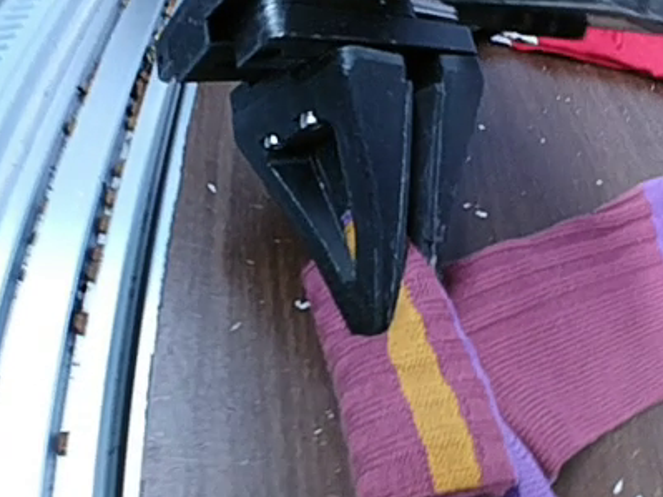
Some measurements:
Operator: Does the point at [527, 240] fall at a range of less than 20 inches from the camera?
(1) No
(2) Yes
Robot: 2
Operator: Which has the larger distance to the camera, the point at [278, 191] or the point at [437, 60]?
(1) the point at [437, 60]
(2) the point at [278, 191]
Robot: 2
Operator: What's the distance from my viewpoint to the point at [44, 225]?
(1) 8.1 inches
(2) 17.4 inches
(3) 37.7 inches
(4) 3.7 inches
Robot: 1
